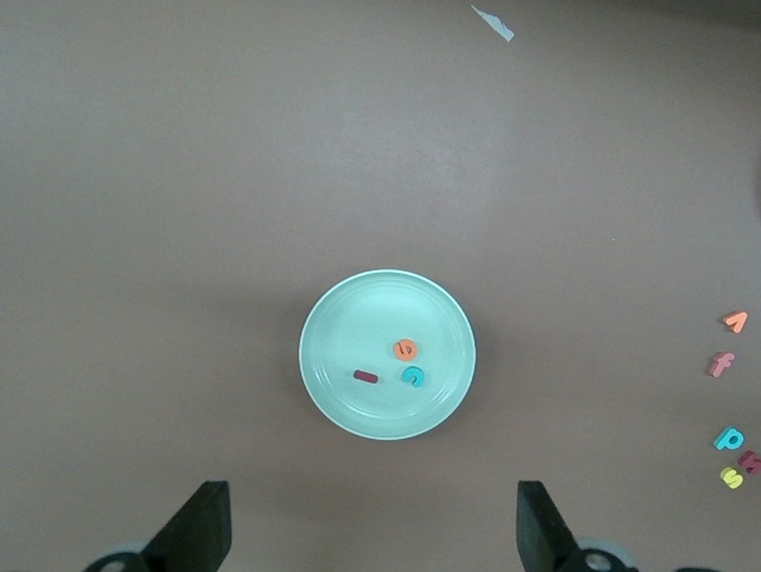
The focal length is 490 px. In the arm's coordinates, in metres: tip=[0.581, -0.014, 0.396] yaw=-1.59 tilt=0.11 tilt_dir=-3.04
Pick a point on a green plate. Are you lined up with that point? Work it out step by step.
Green plate: pixel (374, 308)
Going straight down, the gripper lands at: (391, 291)
Gap right in the picture: about -0.020 m
Gap up in the picture: about -0.019 m
Picture right, in the arm's axes = (cos(yaw), sin(yaw)) = (cos(-1.59), sin(-1.59)) = (-0.019, -1.000)
Picture up, in the arm's axes = (-sin(yaw), cos(yaw)) = (1.000, -0.019)
Move = gap right * picture right + gap up * picture up = -0.020 * (-0.019, -1.000) + (-0.019) * (1.000, -0.019) = (-0.019, 0.020) m
New position = tip + move = (0.581, -0.014) + (-0.019, 0.020) = (0.562, 0.006) m
Distance to move = sqrt((-0.019)^2 + 0.020^2) = 0.028 m
Lined up (within 0.02 m)? 0.028 >= 0.02, so no
